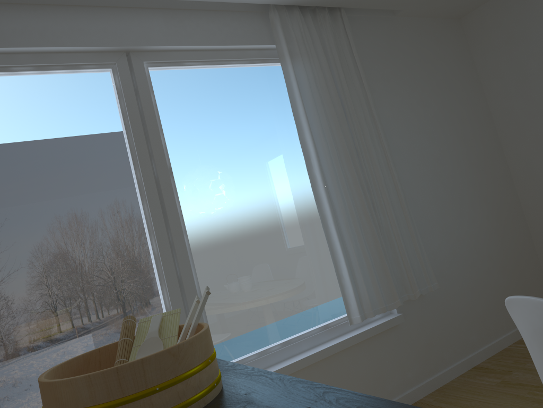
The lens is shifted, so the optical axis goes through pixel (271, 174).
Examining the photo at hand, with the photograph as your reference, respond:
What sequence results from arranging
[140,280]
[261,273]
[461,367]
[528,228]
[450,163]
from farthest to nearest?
[528,228], [450,163], [461,367], [261,273], [140,280]

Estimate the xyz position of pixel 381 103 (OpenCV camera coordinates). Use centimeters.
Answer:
(82, -52, 350)

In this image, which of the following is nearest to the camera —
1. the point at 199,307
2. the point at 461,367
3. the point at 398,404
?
the point at 398,404

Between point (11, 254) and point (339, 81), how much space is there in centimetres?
223

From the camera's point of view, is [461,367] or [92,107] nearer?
[92,107]

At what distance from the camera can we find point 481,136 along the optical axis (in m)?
4.00

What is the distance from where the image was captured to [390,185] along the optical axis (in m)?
3.26

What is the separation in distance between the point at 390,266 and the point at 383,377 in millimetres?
684

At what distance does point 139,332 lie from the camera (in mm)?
1227

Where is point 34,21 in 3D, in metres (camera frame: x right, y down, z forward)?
(-1.21, -0.78, 2.40)

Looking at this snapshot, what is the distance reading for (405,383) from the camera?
3002 millimetres

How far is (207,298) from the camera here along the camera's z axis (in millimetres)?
1256

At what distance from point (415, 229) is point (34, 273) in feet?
7.78

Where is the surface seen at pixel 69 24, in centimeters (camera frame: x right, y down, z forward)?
(-107, -79, 249)

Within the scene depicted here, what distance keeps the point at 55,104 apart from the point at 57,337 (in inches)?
45.7

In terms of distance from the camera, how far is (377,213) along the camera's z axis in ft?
10.2

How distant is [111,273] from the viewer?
2383 millimetres

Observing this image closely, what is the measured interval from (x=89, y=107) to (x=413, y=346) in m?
2.50

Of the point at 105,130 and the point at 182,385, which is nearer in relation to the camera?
the point at 182,385

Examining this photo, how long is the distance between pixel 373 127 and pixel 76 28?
1986mm

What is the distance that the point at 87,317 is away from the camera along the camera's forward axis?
7.48 feet

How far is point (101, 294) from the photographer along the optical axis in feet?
7.67

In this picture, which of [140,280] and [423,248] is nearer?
[140,280]
